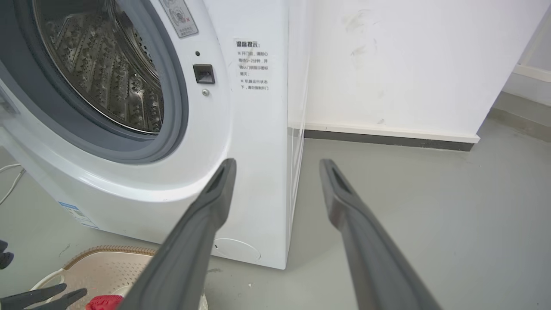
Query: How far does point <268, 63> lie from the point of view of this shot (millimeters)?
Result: 202 millimeters.
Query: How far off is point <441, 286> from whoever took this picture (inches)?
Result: 18.6 inches.
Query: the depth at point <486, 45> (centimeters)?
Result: 61.7 centimeters.
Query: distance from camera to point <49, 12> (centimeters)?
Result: 35.9 centimeters.
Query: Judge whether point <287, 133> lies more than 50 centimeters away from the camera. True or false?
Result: False.
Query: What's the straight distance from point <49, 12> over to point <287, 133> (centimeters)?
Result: 49.9 centimeters.
